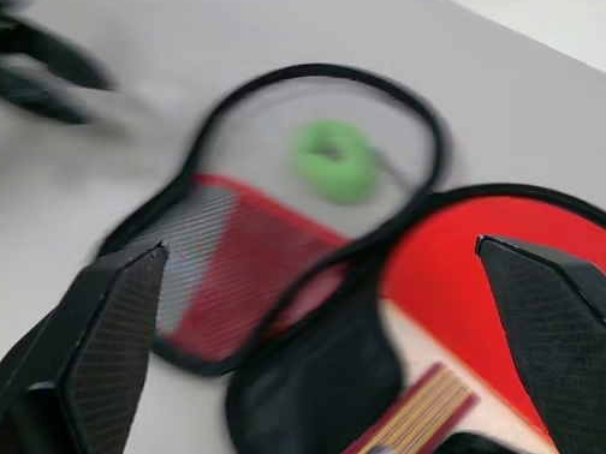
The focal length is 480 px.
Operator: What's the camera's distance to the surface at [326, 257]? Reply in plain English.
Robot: The distance from the camera to the surface at [326, 257] comes out to 27.9 centimetres.
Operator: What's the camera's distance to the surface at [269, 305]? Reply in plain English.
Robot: The distance from the camera to the surface at [269, 305] comes out to 25.8 centimetres.
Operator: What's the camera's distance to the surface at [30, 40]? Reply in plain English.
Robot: The distance from the camera to the surface at [30, 40] comes out to 28.2 centimetres.
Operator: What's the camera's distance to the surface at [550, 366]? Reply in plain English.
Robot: The distance from the camera to the surface at [550, 366] comes out to 8.3 centimetres.
